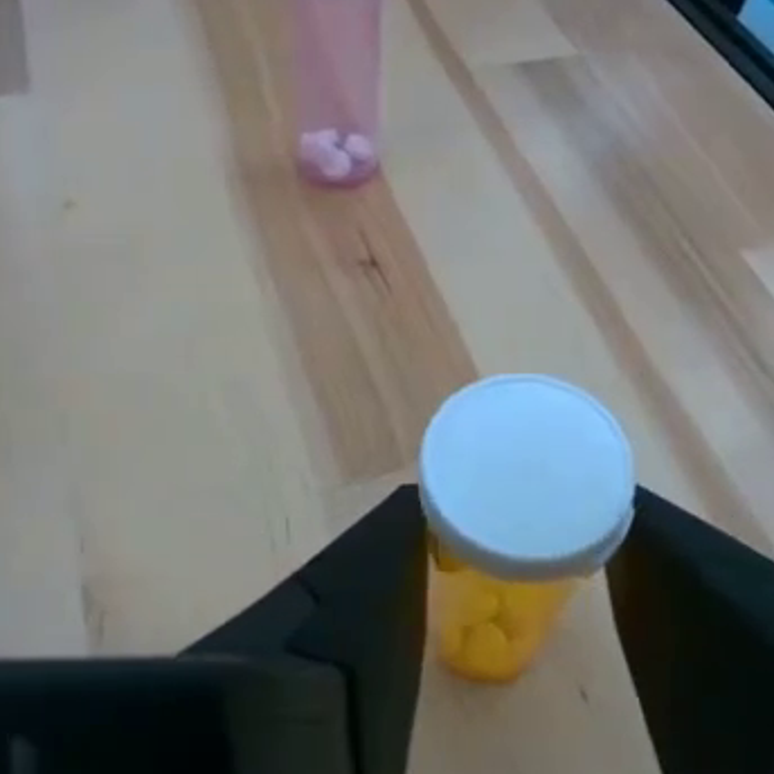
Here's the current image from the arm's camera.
1. How far off is the small orange white-capped medicine bottle at pixel (527, 473) from the small pink bottle at pixel (322, 57)? Use a full sentence.
The direct distance between the small pink bottle at pixel (322, 57) and the small orange white-capped medicine bottle at pixel (527, 473) works out to 133mm.
2. How far does the small orange white-capped medicine bottle at pixel (527, 473) lie from the point of view of this shot? Use a full sentence.
The small orange white-capped medicine bottle at pixel (527, 473) is at a depth of 87mm.
3. what depth is the small pink bottle at pixel (322, 57) at
Use a full sentence.
The distance from the camera to the small pink bottle at pixel (322, 57) is 176mm.
4. Would the small orange white-capped medicine bottle at pixel (527, 473) go between two walls 9mm apart?
No.
